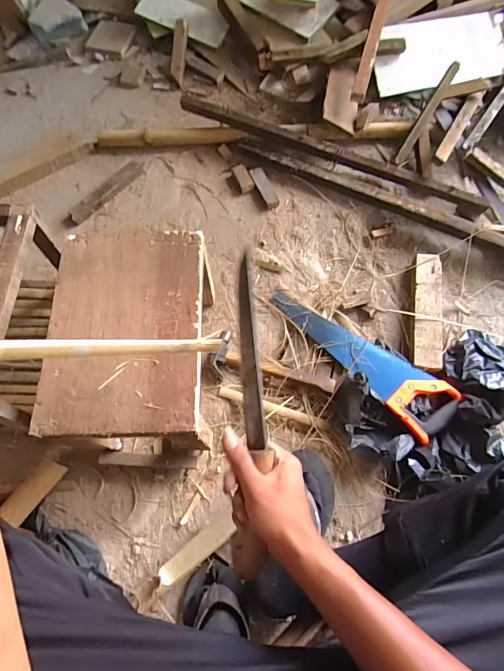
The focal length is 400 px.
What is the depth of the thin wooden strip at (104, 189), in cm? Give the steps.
Edges: (67, 223), (142, 162)
Real span ≈ 22.9 cm
Span in the image = √((142 − 67)² + (223 − 162)²) = 97 px
Depth = focal length × real span ÷ span in the image = 400 × 22.9 ÷ 97 = 94.4 cm
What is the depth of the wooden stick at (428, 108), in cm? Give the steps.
Edges: (456, 61), (397, 165)
Real span ≈ 28.9 cm
Span in the image = √((456 − 397)² + (165 − 61)²) = 120 px
Depth = focal length × real span ÷ span in the image = 400 × 28.9 ÷ 120 = 96.3 cm
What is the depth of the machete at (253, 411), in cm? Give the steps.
Edges: (249, 248), (241, 578)
Real span ≈ 37.1 cm
Span in the image = √((249 − 241)² + (578 − 248)²) = 330 px
Depth = focal length × real span ÷ span in the image = 400 × 37.1 ÷ 330 = 45.0 cm
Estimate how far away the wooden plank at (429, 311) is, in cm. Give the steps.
Edges: (427, 253), (427, 368)
Real span ≈ 24.3 cm
Span in the image = 368 − 253 = 115 px
Depth = focal length × real span ÷ span in the image = 400 × 24.3 ÷ 115 = 84.5 cm
